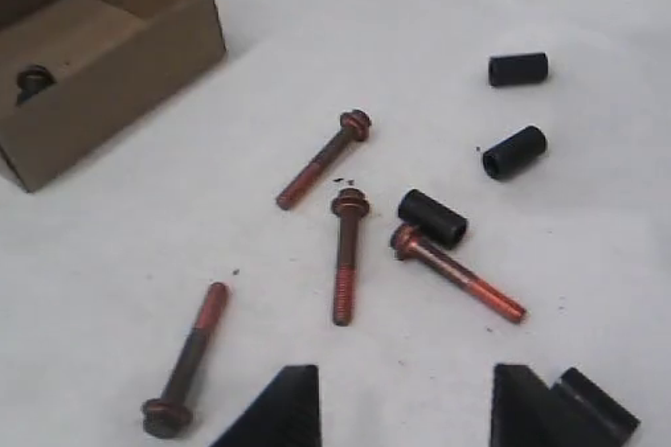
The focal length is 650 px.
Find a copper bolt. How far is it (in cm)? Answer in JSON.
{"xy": [408, 242], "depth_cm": 31.4}
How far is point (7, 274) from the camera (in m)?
0.32
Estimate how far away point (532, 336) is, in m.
0.30
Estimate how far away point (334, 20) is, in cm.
45.0
